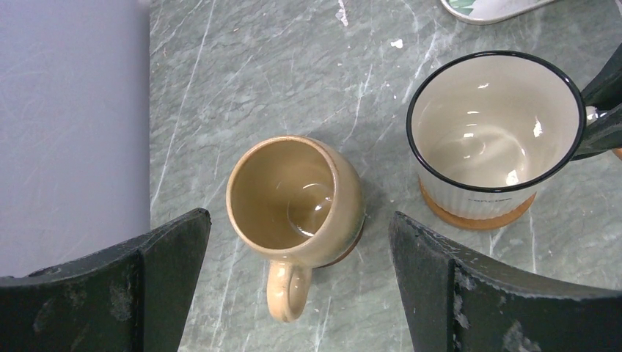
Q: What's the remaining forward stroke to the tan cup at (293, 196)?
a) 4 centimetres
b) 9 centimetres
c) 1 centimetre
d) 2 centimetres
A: b) 9 centimetres
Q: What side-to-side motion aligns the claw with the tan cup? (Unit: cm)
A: left 1 centimetre
